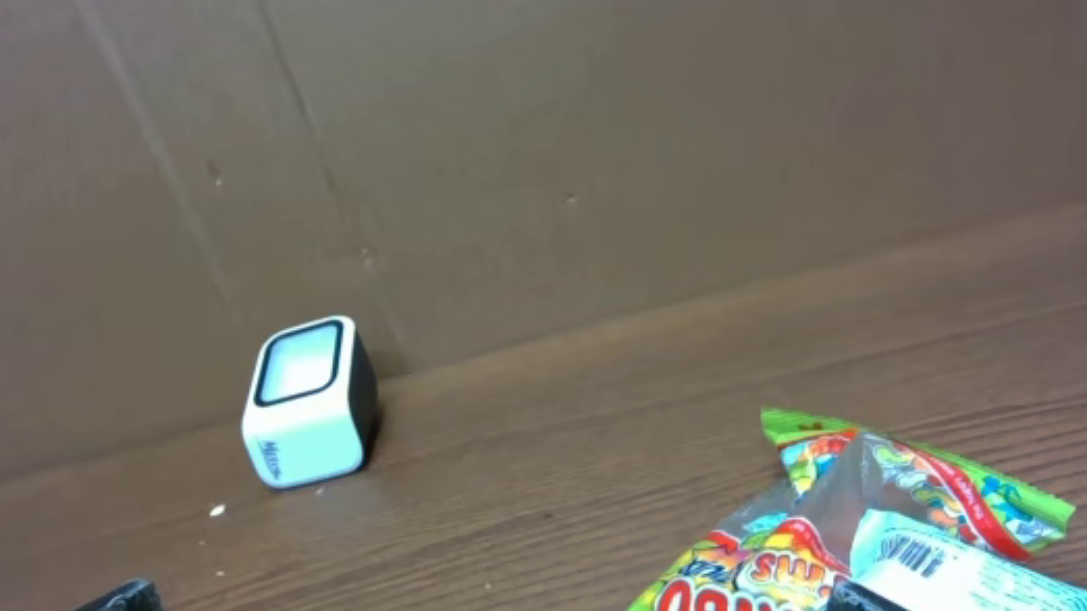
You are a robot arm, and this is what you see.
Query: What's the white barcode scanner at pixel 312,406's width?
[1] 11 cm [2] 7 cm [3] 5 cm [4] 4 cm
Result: 1
